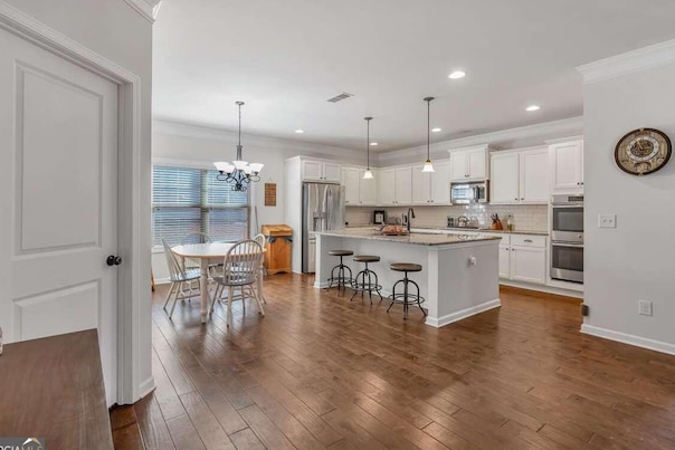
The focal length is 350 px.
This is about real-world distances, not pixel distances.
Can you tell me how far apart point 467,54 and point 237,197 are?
465 cm

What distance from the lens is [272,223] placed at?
7042 millimetres

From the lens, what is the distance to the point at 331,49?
3157 millimetres

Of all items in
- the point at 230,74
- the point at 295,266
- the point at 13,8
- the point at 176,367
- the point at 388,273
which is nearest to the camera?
the point at 13,8

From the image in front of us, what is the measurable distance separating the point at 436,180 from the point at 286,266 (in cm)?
345

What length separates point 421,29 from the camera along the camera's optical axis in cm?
281

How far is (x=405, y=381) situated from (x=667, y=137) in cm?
306

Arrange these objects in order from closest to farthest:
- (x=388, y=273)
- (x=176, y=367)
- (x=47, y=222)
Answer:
(x=47, y=222) < (x=176, y=367) < (x=388, y=273)

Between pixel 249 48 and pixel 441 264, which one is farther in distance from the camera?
pixel 441 264

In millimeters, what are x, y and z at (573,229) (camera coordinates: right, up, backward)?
(3275, -61, -4969)

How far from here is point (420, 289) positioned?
15.1 ft

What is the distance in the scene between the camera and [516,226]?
6224mm

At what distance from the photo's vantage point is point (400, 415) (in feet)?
7.00

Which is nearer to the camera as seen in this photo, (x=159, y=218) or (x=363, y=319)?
(x=363, y=319)

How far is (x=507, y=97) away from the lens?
4483 millimetres

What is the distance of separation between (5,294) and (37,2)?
51.9 inches

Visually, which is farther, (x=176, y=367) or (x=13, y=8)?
(x=176, y=367)

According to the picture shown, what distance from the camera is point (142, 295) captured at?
7.48 ft

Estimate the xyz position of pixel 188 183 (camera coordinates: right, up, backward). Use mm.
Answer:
(-2571, 712, -6020)

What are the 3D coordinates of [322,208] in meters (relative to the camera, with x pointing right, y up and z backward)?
(-0.31, 0.33, -6.97)

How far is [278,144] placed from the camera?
23.3 ft

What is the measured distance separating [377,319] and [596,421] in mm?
2166

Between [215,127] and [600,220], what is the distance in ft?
18.4
